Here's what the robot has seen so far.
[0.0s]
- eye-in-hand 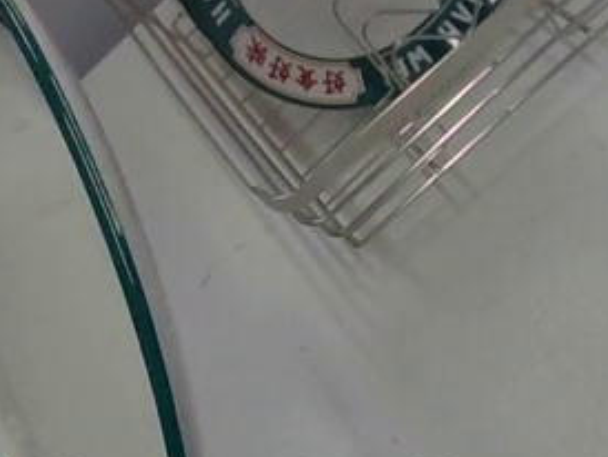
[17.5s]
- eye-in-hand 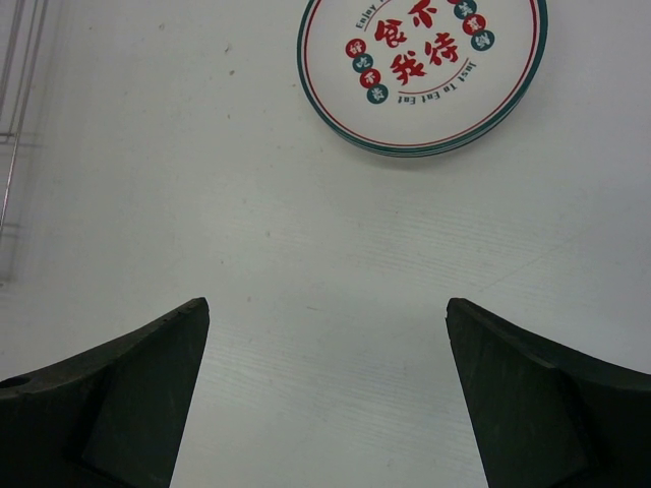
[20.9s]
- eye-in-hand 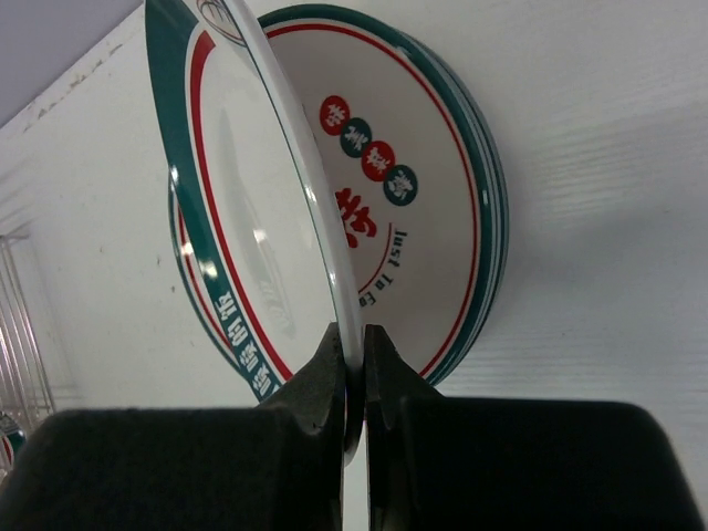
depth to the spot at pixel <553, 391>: 201 mm
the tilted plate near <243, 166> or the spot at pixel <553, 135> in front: The spot at pixel <553, 135>
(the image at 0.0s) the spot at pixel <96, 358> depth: 212 mm
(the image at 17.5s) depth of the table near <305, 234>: 370 mm
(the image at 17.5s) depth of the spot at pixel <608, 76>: 322 mm
